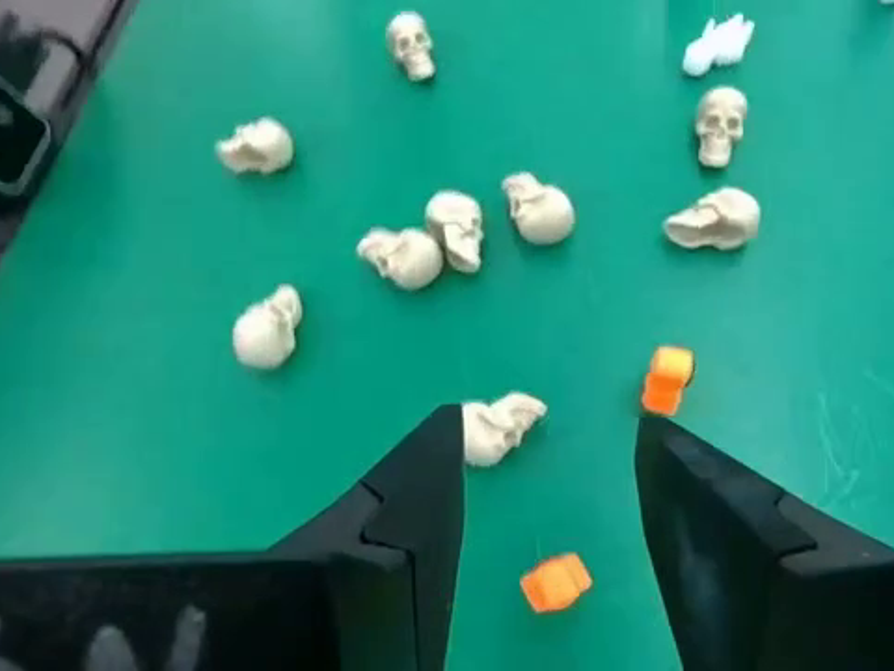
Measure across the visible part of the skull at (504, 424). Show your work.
Physical span ≈ 1.9 cm
Edge pixels: (504, 396), (506, 454)
Span in the image = √((506 - 504)² + (454 - 396)²) = 58 px
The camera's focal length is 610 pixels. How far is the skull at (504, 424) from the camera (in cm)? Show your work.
Depth = focal length × physical span / span in the image = 610 × 1.9 / 58 = 20.0 cm
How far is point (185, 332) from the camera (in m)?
0.244
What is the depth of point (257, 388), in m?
0.231
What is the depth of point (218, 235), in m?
0.262
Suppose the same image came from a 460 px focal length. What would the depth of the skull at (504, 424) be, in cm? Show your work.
Depth = focal length × physical span / span in the image = 460 × 1.9 / 58 = 15.1 cm
